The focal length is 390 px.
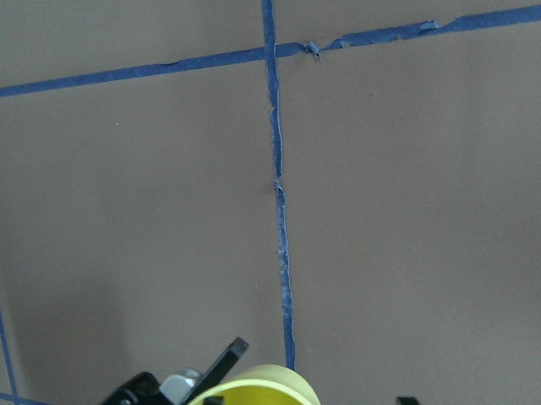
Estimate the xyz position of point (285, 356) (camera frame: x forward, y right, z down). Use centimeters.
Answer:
(37.2, 1.3, 14.8)

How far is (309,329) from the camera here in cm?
35.9

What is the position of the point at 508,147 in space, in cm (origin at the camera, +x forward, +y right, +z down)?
(27.7, 16.8, -3.8)

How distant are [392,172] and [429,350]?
6.01 inches

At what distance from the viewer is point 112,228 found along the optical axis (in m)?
0.413

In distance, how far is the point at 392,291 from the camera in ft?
1.069

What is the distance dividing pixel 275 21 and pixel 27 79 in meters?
0.281

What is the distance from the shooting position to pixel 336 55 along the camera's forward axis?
305 mm

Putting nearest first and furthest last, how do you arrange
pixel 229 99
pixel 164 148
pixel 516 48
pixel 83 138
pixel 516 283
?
pixel 516 48
pixel 516 283
pixel 229 99
pixel 164 148
pixel 83 138

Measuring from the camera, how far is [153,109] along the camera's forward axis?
36.9 centimetres

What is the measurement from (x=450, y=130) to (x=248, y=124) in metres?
0.161

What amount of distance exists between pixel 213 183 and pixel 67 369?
0.319 m

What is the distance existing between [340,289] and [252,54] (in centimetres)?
21.5

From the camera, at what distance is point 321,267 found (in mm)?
343

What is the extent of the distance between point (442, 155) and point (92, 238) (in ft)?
1.170

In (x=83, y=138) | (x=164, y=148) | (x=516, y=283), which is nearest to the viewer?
(x=516, y=283)

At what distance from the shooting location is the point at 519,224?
285 mm

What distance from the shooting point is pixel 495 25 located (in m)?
0.266

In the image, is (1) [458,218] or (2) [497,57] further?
(1) [458,218]

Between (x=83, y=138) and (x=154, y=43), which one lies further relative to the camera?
(x=83, y=138)

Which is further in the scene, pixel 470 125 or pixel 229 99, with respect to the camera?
pixel 229 99

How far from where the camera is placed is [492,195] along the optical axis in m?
0.287

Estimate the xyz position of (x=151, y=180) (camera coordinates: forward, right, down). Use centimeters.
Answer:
(38.5, -11.8, -2.1)
